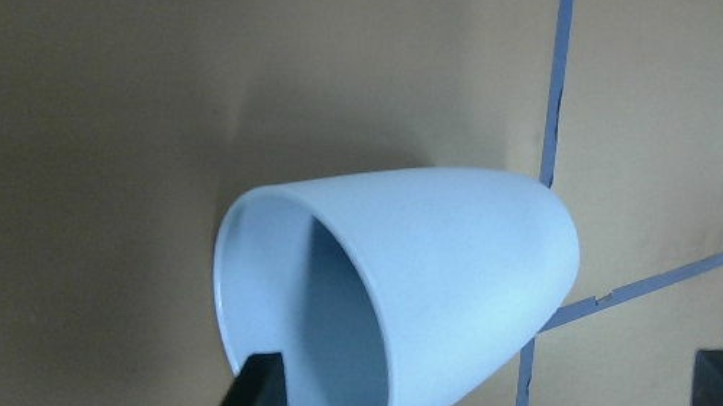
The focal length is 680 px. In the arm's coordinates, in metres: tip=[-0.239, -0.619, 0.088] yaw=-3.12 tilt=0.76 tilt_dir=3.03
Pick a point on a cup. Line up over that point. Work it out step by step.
Cup: pixel (415, 305)
Going straight down, the gripper lands at: (439, 338)
Gap right in the image ≈ -0.007 m
Gap up in the image ≈ 0.011 m
Image right, in the arm's axes = (cos(yaw), sin(yaw)) = (cos(-3.12), sin(-3.12)) = (-1.000, -0.022)
Image up, in the arm's axes = (-sin(yaw), cos(yaw)) = (0.022, -1.000)
Move = gap right * image right + gap up * image up = -0.007 * (-1.000, -0.022) + 0.011 * (0.022, -1.000) = (0.007, -0.011) m
Target = tip + move = (-0.239, -0.619) + (0.007, -0.011) = (-0.232, -0.630) m
Length of the move = sqrt(0.007^2 + (-0.011)^2) = 0.013 m
Lined up to begin with (within 0.02 m)? 0.013 < 0.02, so yes
